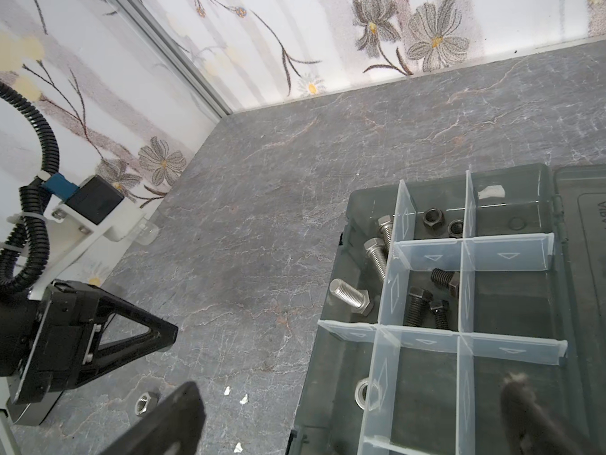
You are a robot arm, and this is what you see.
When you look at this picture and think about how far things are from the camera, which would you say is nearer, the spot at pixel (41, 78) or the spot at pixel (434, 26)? The closer one is the spot at pixel (434, 26).
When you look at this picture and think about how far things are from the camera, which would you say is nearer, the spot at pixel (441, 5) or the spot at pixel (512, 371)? The closer one is the spot at pixel (512, 371).
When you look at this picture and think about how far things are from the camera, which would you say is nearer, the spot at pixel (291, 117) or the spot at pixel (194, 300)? The closer one is the spot at pixel (194, 300).
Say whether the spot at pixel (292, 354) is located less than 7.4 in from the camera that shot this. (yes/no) no
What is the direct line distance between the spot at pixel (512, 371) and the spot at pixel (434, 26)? Roughly 18.1 in.
